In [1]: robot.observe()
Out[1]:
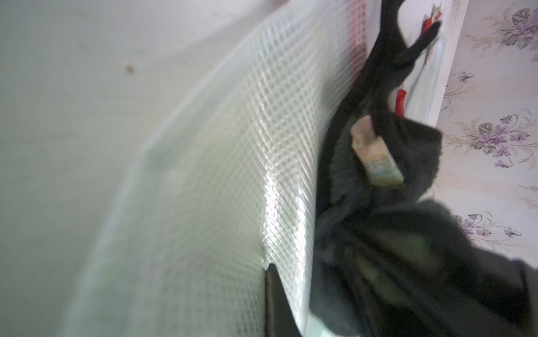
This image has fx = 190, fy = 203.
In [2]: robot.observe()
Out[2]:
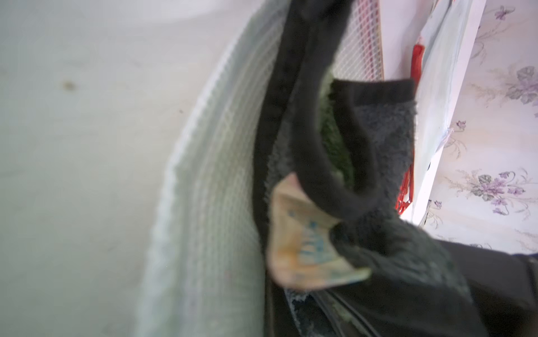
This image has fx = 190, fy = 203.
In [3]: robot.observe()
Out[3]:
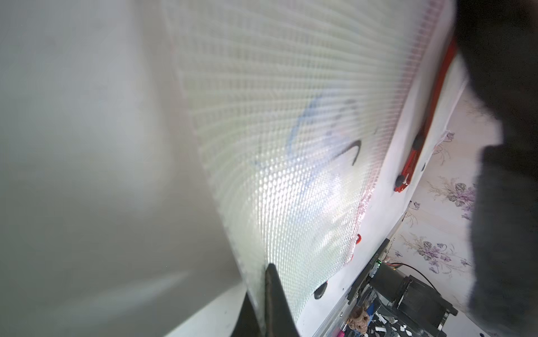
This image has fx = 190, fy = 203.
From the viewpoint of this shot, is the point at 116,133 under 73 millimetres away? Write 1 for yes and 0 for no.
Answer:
1
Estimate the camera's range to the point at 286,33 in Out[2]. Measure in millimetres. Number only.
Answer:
62
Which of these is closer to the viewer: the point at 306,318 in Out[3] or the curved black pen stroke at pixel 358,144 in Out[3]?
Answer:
curved black pen stroke at pixel 358,144 in Out[3]
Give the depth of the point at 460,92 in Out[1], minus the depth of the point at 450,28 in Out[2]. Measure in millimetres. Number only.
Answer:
292
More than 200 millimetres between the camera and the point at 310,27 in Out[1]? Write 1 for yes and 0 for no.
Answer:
0
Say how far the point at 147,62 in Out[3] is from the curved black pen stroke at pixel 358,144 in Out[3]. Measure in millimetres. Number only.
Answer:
108
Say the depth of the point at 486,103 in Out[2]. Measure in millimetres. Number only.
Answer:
456
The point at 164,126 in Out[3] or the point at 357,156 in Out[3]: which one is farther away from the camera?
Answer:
point at 357,156 in Out[3]
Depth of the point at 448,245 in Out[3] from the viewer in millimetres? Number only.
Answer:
625
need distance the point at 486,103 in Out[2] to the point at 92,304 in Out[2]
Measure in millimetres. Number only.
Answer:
733
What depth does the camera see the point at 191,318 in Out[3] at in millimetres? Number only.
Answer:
81
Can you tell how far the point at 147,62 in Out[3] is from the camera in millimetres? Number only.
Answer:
38
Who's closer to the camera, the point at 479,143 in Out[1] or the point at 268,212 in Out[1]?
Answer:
point at 268,212 in Out[1]
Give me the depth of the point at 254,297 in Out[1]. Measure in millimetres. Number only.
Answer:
71
